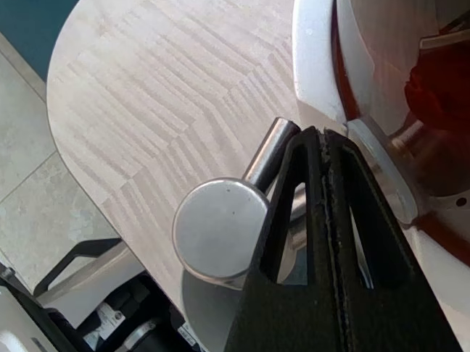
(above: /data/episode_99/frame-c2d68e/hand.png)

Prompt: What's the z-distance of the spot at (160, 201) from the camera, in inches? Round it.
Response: 16 in

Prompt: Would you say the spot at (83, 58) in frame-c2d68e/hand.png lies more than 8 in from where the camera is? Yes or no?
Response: yes

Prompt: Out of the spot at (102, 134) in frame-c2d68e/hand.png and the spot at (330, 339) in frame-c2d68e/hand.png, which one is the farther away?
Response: the spot at (102, 134) in frame-c2d68e/hand.png

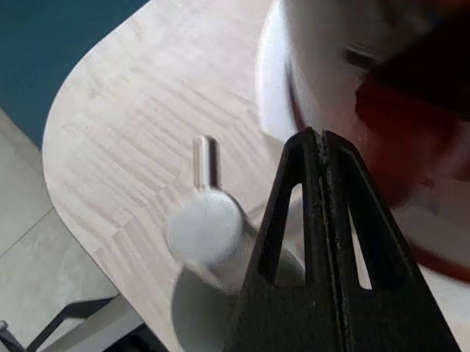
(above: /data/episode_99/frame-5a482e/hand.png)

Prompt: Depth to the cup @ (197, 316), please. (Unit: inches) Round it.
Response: 10 in

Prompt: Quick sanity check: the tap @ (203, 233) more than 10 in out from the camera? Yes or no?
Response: no

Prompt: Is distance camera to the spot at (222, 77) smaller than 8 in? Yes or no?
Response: no

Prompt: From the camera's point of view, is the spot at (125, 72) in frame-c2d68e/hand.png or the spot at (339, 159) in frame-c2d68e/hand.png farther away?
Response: the spot at (125, 72) in frame-c2d68e/hand.png

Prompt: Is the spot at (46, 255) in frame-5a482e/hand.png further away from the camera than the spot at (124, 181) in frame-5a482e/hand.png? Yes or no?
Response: yes

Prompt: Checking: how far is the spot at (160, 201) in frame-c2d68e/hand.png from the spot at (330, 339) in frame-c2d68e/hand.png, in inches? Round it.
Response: 13 in

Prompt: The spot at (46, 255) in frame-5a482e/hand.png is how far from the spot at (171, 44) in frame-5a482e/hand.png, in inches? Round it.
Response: 42 in

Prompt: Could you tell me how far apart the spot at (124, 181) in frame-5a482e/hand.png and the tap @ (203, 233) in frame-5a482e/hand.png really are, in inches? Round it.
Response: 13 in

